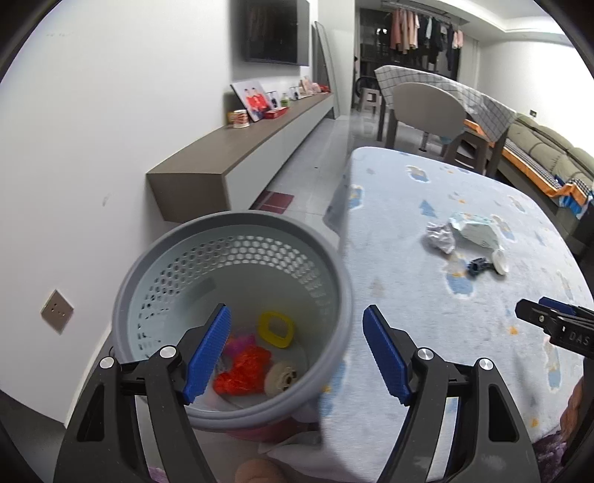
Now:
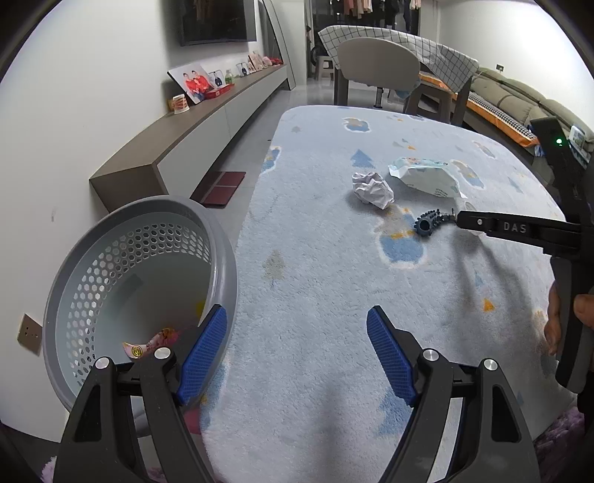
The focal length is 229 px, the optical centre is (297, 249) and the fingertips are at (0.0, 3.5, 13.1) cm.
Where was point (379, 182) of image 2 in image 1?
[446, 233]
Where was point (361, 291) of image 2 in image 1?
[436, 312]
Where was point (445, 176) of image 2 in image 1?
[490, 231]
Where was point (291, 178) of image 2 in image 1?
[377, 217]
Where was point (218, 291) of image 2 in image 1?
[349, 302]
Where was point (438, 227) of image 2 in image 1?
[483, 270]
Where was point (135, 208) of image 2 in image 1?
[232, 217]
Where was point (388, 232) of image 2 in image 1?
[451, 271]
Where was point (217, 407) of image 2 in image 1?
[339, 394]
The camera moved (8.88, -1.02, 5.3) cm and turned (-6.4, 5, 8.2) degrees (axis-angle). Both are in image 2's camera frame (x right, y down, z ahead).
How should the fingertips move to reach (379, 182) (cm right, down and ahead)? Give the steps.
Same point in image 1: (446, 233)
Lens distortion: too large to triangulate
Depth by eye ≈ 22.5 cm
Right of the camera ≈ 8.7 cm
Down from the camera ≈ -7.0 cm
From the fingertips = (right, down, depth) - fingertips = (8.7, -7.0, 22.5) - (0.0, 3.5, 13.1) = (8.7, -10.5, 9.4) cm
Between the fingers? no
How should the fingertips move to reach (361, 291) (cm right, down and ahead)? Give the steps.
Same point in image 1: (436, 312)
Lens distortion: too large to triangulate
Depth by eye ≈ 17.5 cm
Right of the camera ≈ 5.1 cm
Down from the camera ≈ 3.4 cm
From the fingertips = (right, down, depth) - fingertips = (5.1, 3.4, 17.5) - (0.0, 3.5, 13.1) = (5.1, -0.1, 4.4) cm
Between the fingers? no
